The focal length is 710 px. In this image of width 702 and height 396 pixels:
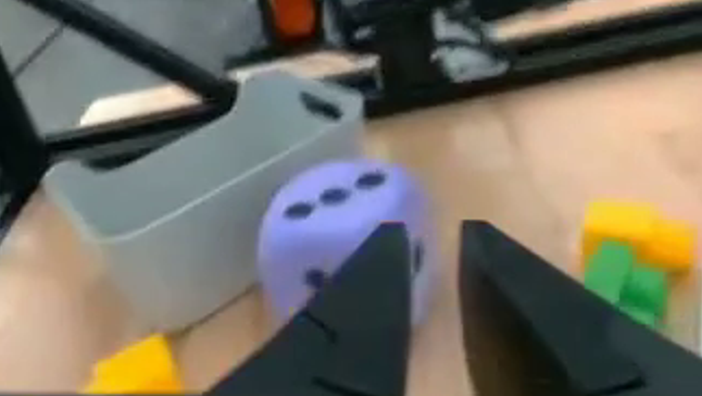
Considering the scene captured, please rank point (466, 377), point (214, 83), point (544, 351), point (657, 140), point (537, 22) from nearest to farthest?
point (544, 351), point (466, 377), point (657, 140), point (214, 83), point (537, 22)

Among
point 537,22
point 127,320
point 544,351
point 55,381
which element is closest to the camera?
point 544,351

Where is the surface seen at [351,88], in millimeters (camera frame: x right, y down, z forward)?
(0, -103, 650)

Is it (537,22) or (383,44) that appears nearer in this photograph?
(383,44)

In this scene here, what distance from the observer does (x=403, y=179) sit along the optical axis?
386mm

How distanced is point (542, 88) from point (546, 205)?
6.86 inches

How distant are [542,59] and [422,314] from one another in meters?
0.309

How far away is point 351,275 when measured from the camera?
0.085m

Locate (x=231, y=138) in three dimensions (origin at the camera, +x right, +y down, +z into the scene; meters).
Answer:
(-0.093, -0.048, 0.549)

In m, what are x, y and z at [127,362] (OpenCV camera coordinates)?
(-0.118, 0.086, 0.383)

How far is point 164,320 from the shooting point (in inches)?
17.05

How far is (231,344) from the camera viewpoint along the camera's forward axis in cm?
42.4

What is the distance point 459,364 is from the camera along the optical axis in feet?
1.230

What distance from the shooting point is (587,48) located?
61.2cm

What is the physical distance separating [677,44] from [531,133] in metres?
0.174

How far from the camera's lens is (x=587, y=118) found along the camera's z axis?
54.8 centimetres

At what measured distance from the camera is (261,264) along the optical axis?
1.251 ft

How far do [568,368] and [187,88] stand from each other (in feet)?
1.848

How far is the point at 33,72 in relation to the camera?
3.354 m

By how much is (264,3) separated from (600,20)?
6.846 ft

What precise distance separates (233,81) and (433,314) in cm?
29.0

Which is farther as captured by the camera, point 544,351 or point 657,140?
point 657,140

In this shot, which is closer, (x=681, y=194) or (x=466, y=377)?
(x=466, y=377)
